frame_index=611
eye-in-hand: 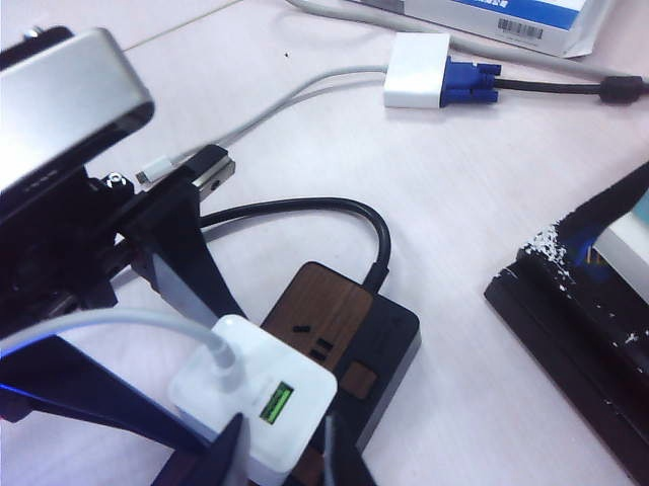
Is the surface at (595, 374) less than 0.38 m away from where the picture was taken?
Yes

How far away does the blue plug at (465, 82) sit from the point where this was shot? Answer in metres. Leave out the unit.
0.314

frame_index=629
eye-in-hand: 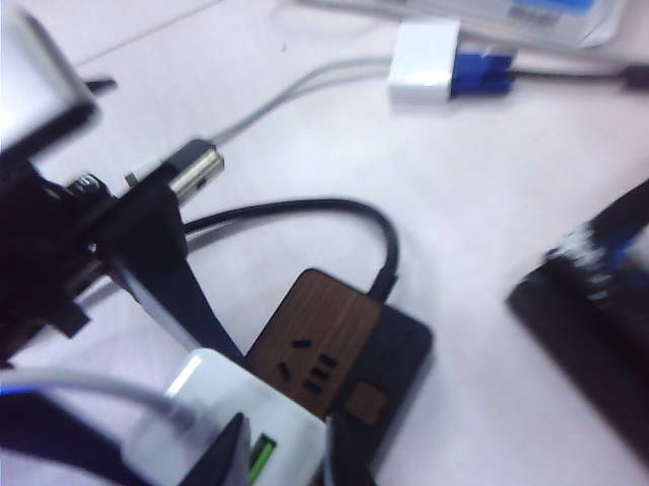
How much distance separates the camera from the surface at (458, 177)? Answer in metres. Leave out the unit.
0.274

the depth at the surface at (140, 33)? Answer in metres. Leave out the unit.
0.398

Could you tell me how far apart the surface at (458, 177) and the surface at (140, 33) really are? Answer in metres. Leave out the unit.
0.304

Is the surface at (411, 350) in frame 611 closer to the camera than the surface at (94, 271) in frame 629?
No

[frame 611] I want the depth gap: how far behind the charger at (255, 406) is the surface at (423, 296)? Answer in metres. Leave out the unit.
0.112

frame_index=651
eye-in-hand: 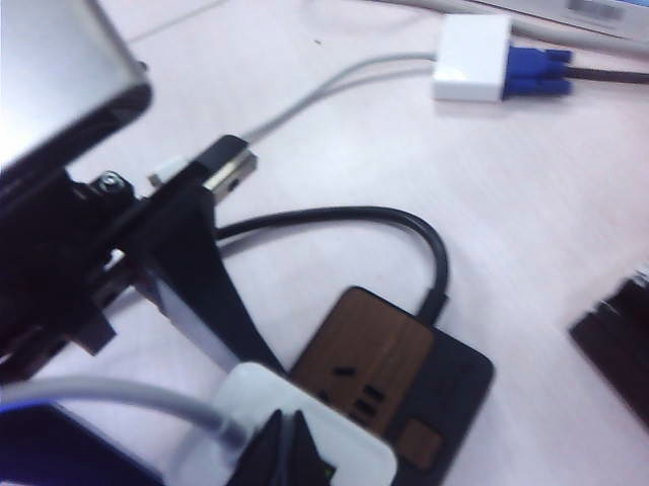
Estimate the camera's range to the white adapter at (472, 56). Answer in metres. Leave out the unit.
0.279

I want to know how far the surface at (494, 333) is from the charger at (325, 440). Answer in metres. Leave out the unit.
0.134

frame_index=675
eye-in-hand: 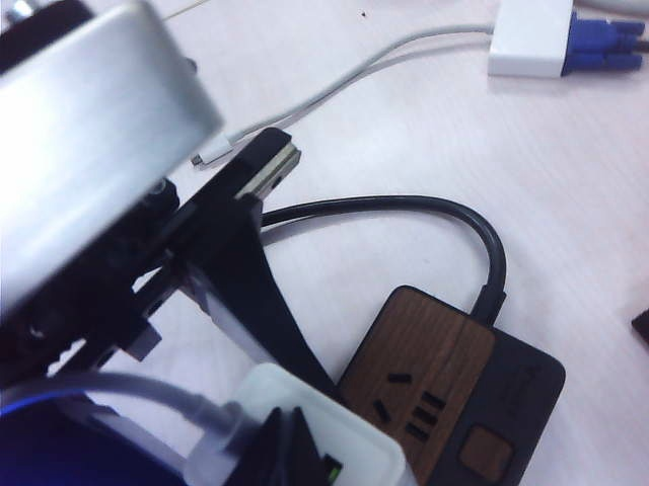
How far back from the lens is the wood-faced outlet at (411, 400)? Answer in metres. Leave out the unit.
0.164

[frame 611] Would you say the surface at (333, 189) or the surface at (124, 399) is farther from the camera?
surface at (333, 189)

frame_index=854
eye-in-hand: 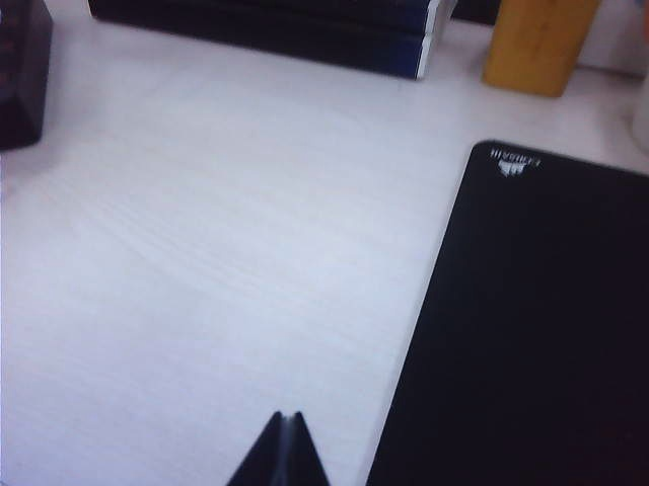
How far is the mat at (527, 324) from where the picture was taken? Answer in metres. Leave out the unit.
0.201

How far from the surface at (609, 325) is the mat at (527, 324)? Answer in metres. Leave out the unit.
0.036

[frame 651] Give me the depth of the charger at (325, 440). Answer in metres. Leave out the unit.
0.111

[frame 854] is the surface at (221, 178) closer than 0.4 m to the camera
Yes

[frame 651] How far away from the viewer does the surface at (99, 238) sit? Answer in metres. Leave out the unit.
0.140

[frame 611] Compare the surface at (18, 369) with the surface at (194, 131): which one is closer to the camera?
surface at (18, 369)

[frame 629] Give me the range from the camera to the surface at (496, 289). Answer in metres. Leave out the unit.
0.239

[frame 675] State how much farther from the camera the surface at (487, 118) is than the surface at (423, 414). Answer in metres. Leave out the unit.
0.074

